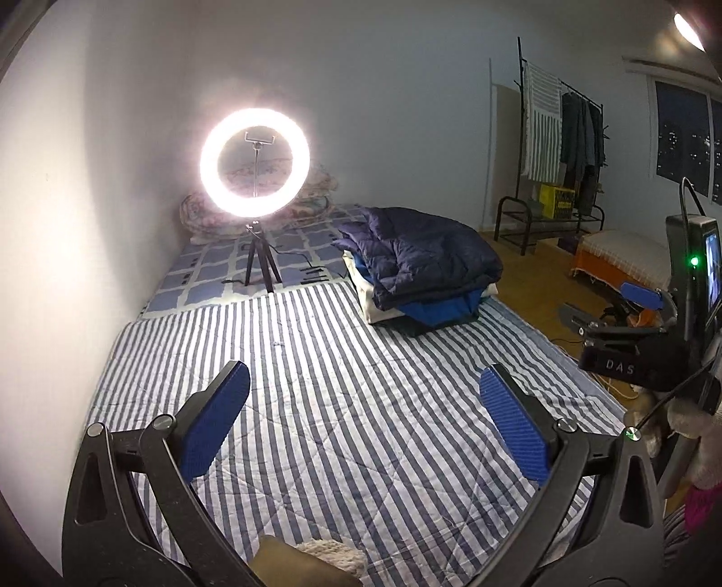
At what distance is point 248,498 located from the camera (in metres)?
0.250

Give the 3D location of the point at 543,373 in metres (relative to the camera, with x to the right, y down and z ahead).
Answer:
(0.346, 0.159, 0.424)

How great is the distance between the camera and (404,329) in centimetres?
57.2

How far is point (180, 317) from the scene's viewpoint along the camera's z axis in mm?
606

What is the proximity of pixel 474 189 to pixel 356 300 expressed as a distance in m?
1.784

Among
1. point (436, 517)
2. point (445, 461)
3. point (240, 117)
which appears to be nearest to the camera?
point (436, 517)

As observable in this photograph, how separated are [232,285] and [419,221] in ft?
1.798

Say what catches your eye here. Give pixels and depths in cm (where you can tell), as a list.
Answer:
- dark navy puffer jacket (419, 252): 53.0 cm
- striped blanket (342, 406): 39.9 cm
- tripod (256, 163)

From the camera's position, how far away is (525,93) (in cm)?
136.5

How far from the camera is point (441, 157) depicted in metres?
1.768

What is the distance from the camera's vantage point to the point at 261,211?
1.981 ft

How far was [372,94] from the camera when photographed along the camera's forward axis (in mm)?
1419

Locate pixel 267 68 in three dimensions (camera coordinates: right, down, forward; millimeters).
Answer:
(-500, -1209, 1134)

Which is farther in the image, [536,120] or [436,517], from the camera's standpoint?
[536,120]

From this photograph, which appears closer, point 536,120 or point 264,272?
point 264,272

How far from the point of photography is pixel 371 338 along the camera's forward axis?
1.796ft

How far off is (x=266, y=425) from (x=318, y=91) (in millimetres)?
1634

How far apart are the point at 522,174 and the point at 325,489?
2.103 m
